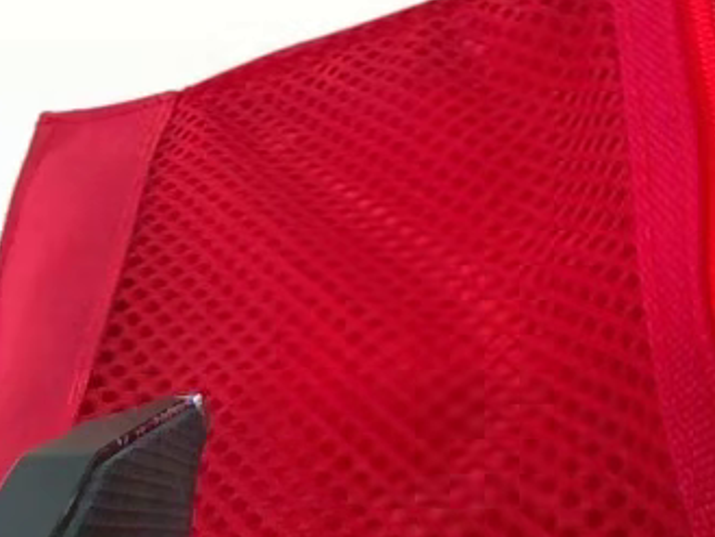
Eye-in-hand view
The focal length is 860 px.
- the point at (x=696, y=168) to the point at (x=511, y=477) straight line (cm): 5.0
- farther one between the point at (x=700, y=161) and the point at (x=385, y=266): point at (x=385, y=266)
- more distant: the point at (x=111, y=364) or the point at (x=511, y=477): point at (x=111, y=364)
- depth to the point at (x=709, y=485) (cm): 9.2
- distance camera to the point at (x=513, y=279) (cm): 12.5
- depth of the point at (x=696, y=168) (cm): 11.7
